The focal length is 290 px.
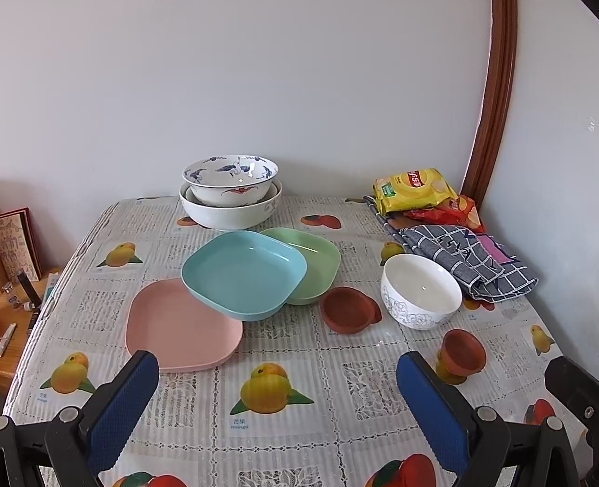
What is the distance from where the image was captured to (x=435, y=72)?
22.38 inches

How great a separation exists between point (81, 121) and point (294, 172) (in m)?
0.53

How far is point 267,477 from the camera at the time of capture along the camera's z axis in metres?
0.20

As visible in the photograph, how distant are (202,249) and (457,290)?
1.191ft

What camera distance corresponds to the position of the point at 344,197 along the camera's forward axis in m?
0.71

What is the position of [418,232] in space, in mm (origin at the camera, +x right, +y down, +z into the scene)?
(221, -24, 498)

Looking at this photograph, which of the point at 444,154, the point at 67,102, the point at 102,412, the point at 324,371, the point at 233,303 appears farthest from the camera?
the point at 444,154

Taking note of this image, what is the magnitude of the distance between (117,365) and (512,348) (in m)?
0.57

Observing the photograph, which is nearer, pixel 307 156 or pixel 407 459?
pixel 407 459

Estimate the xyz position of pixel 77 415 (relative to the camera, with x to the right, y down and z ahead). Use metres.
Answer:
(-0.063, 0.048, 0.051)

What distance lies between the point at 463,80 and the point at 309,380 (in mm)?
795

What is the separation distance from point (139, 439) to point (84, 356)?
0.14m

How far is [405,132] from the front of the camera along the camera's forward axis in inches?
25.63

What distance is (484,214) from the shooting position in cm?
72.7

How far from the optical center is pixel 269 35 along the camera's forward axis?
0.48m

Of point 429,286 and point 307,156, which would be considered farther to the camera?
point 307,156

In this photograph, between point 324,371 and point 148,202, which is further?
point 148,202

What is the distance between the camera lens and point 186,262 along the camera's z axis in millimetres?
340

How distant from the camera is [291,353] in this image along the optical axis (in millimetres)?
319

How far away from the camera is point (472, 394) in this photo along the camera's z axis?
0.919 feet

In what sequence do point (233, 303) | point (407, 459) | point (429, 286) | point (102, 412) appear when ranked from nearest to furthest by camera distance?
point (102, 412) < point (407, 459) < point (233, 303) < point (429, 286)

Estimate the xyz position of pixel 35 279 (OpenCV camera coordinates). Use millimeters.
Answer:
(-753, 78, 549)

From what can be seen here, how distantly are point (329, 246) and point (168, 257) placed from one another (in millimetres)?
265
